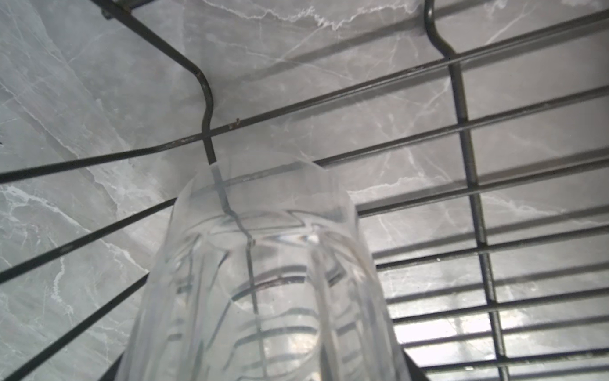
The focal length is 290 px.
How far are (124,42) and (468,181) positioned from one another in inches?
7.50

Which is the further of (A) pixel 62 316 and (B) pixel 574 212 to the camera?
(A) pixel 62 316

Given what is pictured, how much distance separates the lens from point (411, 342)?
0.172 meters

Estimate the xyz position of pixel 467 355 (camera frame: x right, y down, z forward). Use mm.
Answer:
(86, 83, 172)

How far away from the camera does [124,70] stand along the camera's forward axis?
0.149m

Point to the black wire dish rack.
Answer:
(459, 99)

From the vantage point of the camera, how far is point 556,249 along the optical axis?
161 mm

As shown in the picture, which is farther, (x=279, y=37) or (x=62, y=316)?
(x=62, y=316)

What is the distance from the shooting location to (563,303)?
166 mm

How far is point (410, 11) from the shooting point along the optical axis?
14.2 cm

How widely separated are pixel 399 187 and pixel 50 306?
0.749 ft

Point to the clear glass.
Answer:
(264, 281)

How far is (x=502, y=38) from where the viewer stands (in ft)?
0.472

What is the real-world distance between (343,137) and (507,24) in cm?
8.4

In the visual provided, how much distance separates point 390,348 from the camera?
8.7 cm

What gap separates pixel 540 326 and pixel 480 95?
11.4cm

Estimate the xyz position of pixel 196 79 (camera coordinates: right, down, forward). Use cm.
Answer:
(-5.8, -5.5, 14.9)

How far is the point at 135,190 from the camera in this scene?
6.35 inches
